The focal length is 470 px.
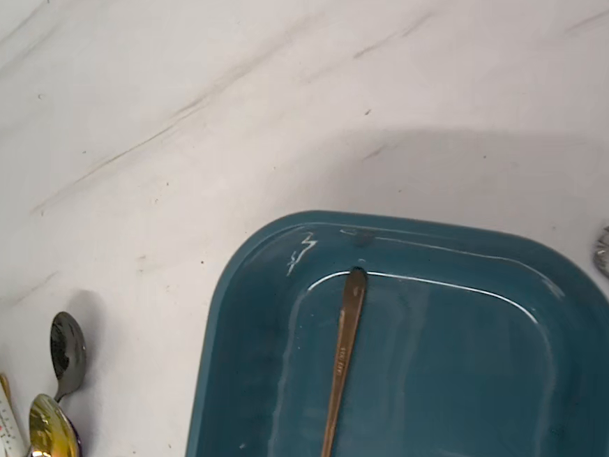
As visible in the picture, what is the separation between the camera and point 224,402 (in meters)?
0.219

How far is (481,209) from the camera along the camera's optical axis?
23.6 cm

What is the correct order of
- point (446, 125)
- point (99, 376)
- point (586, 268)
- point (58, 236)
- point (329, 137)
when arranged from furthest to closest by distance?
point (58, 236) > point (99, 376) > point (329, 137) > point (446, 125) > point (586, 268)

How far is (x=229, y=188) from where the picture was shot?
0.294 meters

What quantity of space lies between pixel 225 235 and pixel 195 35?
123 millimetres

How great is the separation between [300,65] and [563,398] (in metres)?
0.218

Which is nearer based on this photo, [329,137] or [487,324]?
[487,324]

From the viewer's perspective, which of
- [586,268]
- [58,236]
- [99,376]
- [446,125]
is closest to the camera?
[586,268]

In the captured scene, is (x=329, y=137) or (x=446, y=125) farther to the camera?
(x=329, y=137)

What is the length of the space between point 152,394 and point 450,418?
0.185 m

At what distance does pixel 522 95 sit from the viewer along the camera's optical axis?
23.9 centimetres

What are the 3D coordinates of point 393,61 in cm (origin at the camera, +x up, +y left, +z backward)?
(8.3, -4.9, -26.8)

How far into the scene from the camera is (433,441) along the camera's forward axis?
0.222m

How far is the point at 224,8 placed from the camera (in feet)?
1.042

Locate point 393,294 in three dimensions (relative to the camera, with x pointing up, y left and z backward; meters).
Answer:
(-0.033, -0.047, -0.242)

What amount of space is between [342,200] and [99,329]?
184mm

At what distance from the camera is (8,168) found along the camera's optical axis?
37.0 centimetres

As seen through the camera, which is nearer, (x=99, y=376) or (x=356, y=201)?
(x=356, y=201)

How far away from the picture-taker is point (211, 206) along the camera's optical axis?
297 mm

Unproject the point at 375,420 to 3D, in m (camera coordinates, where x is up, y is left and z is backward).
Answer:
(-0.094, -0.037, -0.234)

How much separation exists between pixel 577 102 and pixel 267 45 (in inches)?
6.85

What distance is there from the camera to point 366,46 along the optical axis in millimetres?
276

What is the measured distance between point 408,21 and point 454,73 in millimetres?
39
